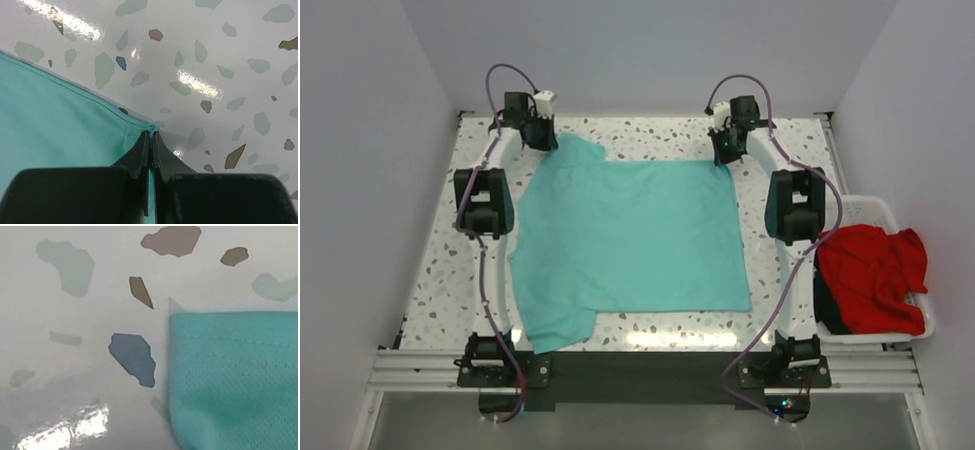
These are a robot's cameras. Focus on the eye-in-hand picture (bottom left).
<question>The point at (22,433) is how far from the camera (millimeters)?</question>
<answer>150 mm, roughly.</answer>
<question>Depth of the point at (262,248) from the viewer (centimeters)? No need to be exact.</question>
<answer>Approximately 16 cm.</answer>
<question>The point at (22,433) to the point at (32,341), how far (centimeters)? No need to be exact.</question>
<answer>Just about 3 cm.</answer>
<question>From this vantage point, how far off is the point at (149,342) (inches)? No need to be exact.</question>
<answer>6 in from the camera.</answer>
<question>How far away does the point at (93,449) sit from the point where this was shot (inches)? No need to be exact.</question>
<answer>6 in.</answer>
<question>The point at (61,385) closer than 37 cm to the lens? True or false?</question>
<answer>true</answer>
